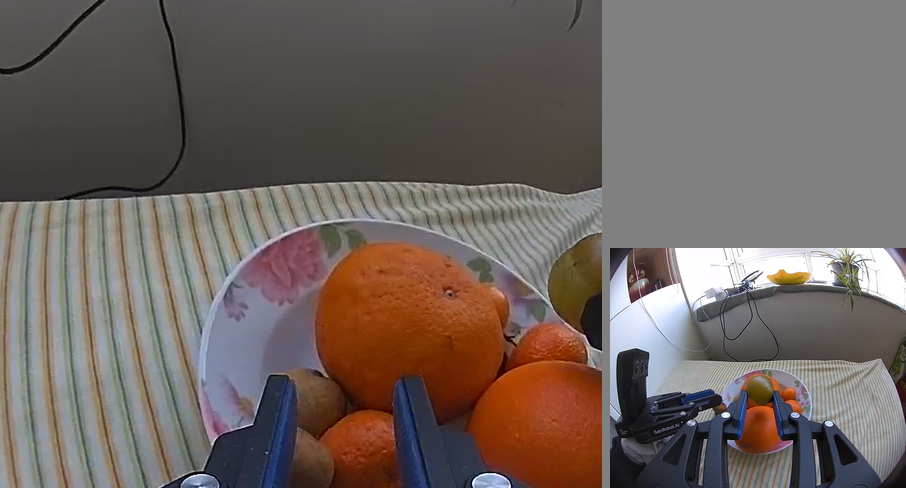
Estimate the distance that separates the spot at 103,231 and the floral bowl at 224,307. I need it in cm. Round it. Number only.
9

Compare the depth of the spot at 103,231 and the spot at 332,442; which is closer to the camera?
spot at 332,442

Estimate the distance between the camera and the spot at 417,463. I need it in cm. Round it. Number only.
8

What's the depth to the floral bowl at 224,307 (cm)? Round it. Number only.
18

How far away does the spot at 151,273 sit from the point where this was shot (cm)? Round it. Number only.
23

